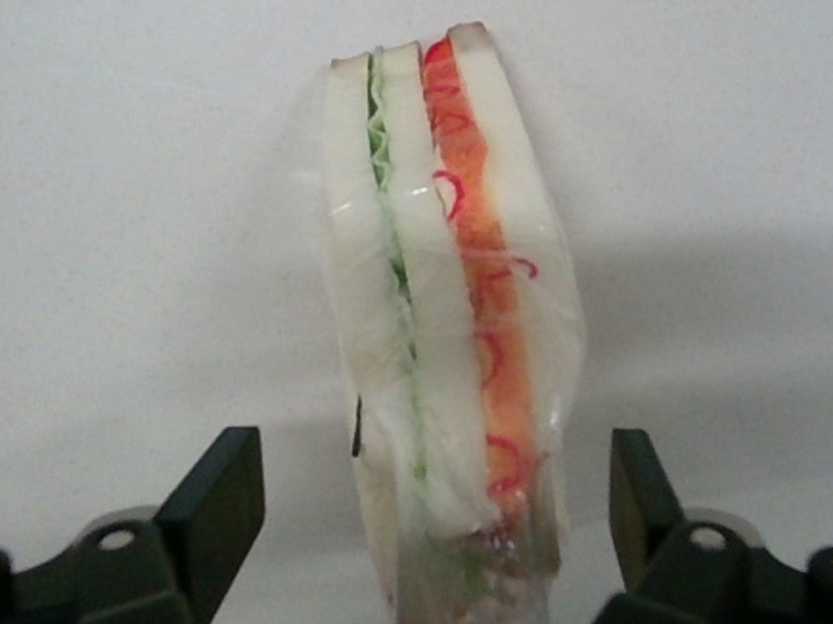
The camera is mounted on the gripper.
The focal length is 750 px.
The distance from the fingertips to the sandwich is 1.2 inches.
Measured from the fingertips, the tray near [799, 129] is 5.7 inches away.
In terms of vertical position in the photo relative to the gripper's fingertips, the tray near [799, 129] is further up.
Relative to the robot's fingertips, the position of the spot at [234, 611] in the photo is lower.
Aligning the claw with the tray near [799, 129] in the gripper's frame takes 4.2 inches to the right and 2.6 inches up.
